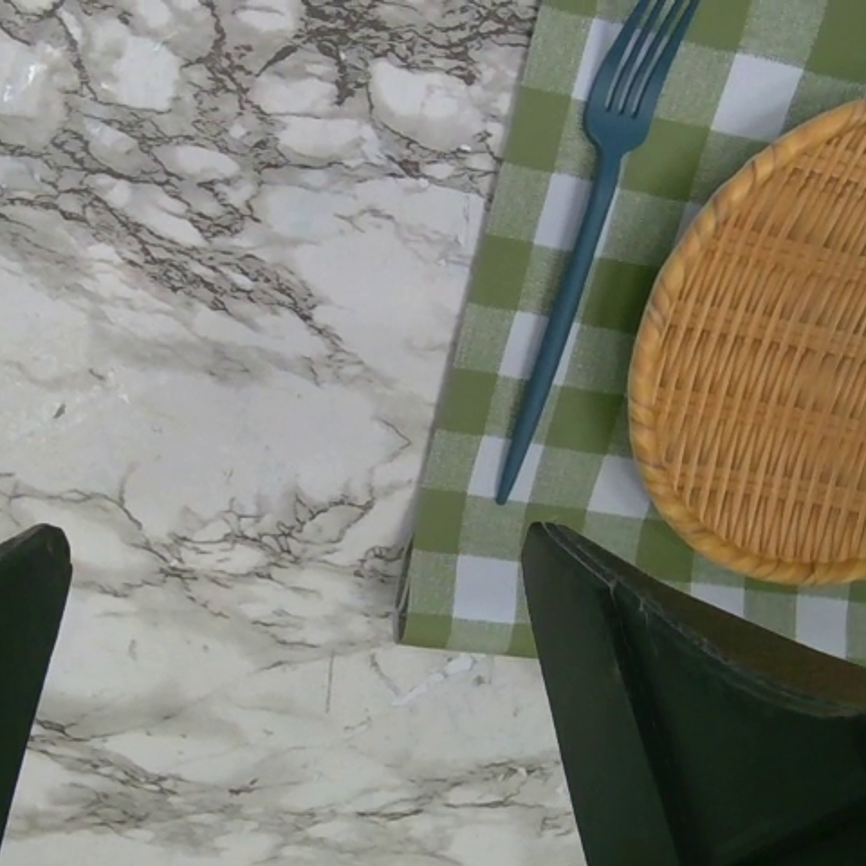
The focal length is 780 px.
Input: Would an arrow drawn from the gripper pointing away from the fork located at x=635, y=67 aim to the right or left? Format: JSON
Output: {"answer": "left"}
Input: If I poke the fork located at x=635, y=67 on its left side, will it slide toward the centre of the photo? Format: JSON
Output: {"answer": "no"}
